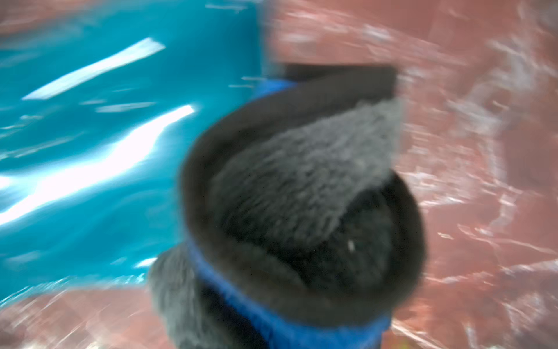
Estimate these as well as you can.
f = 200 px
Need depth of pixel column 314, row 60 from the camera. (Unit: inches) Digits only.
4.5

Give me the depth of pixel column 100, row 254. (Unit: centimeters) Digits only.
15.1

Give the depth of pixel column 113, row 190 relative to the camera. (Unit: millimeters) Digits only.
136

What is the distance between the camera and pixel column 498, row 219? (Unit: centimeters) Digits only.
13.2

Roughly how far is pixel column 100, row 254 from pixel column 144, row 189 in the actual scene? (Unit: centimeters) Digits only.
6.8

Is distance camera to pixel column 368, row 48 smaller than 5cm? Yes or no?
no

